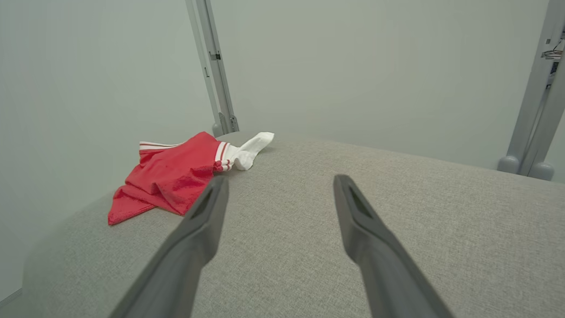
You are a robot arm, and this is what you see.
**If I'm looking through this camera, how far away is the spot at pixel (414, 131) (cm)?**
75.9

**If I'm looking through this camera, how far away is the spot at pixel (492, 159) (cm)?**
67.3

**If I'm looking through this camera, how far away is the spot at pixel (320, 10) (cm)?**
76.6

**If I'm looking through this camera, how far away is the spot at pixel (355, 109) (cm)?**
83.3

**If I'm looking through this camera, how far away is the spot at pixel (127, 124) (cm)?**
78.3

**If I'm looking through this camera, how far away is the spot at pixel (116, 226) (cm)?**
36.9

